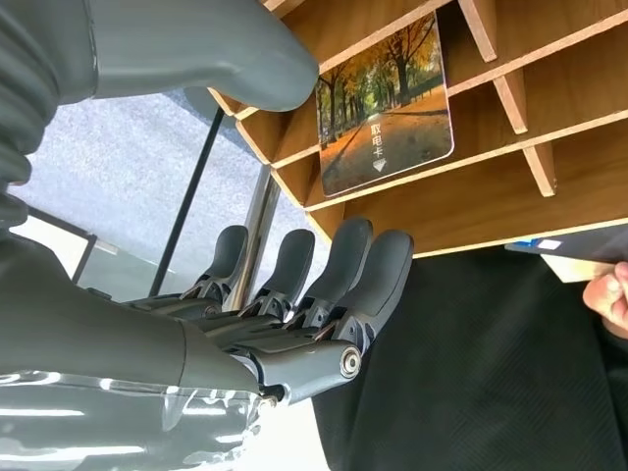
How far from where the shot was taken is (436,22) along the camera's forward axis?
4.89 inches

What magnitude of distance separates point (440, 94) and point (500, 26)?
24 mm

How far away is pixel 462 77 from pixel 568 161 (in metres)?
0.044

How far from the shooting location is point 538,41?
0.339 feet

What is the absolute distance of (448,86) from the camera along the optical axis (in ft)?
0.385

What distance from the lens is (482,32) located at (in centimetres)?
10.8

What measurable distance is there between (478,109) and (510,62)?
0.024 meters

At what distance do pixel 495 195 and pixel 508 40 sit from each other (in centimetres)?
5.0

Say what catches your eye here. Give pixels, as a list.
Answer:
- card (385, 117)
- wooden organizer (627, 147)

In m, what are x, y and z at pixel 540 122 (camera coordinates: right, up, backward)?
(0.062, 0.031, -0.115)

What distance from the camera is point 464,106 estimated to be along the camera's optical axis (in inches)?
5.28

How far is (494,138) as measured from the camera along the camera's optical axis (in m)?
0.123

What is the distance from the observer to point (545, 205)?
12.8 centimetres

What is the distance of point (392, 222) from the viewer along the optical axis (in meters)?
0.166

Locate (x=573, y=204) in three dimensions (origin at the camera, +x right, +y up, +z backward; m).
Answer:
(0.075, 0.009, -0.122)
